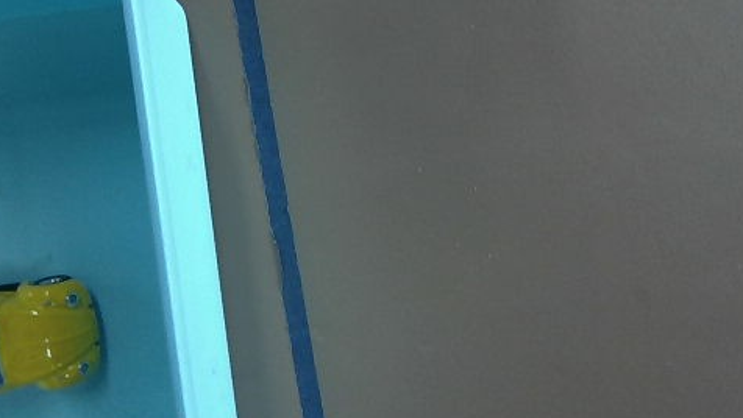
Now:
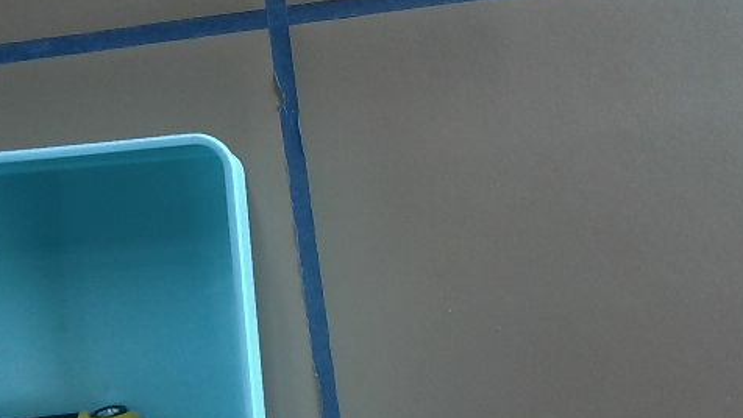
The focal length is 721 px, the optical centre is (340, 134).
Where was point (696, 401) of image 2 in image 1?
[704, 267]
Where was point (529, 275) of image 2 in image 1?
[510, 127]
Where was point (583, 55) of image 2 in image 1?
out of view
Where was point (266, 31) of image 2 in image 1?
out of view
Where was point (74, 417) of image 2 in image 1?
[16, 286]
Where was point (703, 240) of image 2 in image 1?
[713, 84]
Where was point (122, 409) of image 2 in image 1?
[65, 278]
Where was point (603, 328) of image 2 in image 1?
[595, 186]
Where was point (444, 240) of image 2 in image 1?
[412, 91]
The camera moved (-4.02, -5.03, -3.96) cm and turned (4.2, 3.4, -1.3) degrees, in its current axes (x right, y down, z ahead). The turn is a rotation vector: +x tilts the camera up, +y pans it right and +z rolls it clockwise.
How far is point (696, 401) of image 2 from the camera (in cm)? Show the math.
Match in image 1: (704, 267)
Lens distortion: small
Without the rotation = (704, 267) rotated by (-4.2, -3.4, 1.3) degrees = (654, 326)
Parallax in y = 326 - 401 = -75 px
Pixels from centre = 326 - 134 = 192 px
Depth = (focal length * move down - pixels from centre * move ahead) / parallax = (721 * (-5.03) - 192 * (-3.96)) / (-75) = (-3626.63 - (-760.32)) / (-75) = -2866.31 / (-75) = 38.2 cm
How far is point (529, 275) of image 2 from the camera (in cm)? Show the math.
Match in image 1: (510, 127)
Lens distortion: small
Without the rotation = (510, 127) rotated by (-4.2, -3.4, 1.3) degrees = (465, 183)
Parallax in y = 183 - 275 = -92 px
Pixels from centre = 183 - 134 = 49 px
Depth = (focal length * move down - pixels from centre * move ahead) / parallax = (721 * (-5.03) - 49 * (-3.96)) / (-92) = (-3626.63 - (-194.04)) / (-92) = -3432.59 / (-92) = 37.3 cm
